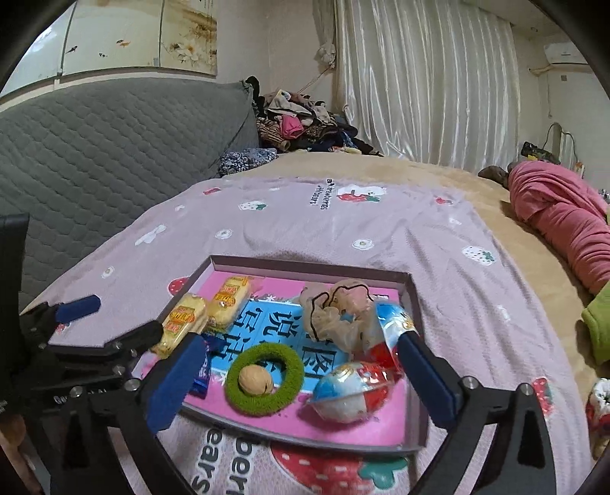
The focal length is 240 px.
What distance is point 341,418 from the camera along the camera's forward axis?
0.154 meters

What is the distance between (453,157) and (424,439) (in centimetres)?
268.8

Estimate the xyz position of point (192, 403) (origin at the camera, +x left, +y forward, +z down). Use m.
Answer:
(0.112, 0.189, 0.139)

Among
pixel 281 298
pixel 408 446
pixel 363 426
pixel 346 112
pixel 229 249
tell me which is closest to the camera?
pixel 408 446

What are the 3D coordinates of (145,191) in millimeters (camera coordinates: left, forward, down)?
(568, 676, -271)

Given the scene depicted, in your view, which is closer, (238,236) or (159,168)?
(238,236)

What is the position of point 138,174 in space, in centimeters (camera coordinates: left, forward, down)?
(58.4, 63.3, -32.8)

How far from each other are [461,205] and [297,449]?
713 millimetres

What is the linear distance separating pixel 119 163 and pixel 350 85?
2192 millimetres

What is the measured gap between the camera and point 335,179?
0.742m

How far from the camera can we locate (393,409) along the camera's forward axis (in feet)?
0.576

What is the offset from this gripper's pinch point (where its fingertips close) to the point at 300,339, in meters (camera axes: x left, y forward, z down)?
(0.004, 0.126, 0.046)

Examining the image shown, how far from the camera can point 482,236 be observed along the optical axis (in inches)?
16.32

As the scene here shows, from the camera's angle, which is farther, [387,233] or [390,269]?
[387,233]

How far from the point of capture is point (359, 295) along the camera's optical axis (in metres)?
0.252

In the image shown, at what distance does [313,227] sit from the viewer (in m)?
0.456

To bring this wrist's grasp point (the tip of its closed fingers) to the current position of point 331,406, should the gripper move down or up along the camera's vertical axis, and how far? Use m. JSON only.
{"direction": "down", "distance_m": 0.071}

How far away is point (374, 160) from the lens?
115.1 centimetres

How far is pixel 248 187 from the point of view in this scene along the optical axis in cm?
70.9

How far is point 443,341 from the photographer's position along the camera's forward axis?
0.227 m

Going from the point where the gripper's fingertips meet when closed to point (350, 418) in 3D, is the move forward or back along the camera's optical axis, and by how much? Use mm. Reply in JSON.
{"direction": "forward", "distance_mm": 24}

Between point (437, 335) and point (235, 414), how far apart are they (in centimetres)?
23.7

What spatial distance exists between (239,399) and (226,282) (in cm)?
16.2

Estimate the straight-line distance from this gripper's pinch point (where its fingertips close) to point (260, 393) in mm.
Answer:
99

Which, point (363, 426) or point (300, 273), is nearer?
point (363, 426)

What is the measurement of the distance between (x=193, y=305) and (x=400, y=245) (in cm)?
33.6

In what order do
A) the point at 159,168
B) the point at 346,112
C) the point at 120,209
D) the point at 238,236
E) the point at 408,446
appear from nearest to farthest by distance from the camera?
the point at 408,446 → the point at 238,236 → the point at 120,209 → the point at 159,168 → the point at 346,112
